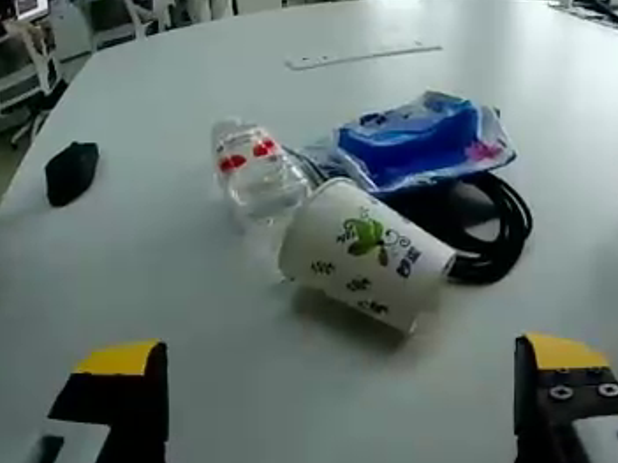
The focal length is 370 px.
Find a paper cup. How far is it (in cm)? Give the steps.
Location: (349, 245)
Edge pixels: (295, 217), (440, 289)
Size in pixels = √((440 - 295)² + (289 - 217)²) = 162 px
Real size ≈ 8.5 cm
Depth = focal length × real size / size in pixels = 370 × 8.5 / 162 = 19.4 cm
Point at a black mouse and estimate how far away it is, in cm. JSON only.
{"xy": [71, 169], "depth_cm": 31.6}
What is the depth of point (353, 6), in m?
1.031
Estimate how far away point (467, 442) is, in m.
0.145
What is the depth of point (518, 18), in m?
0.963
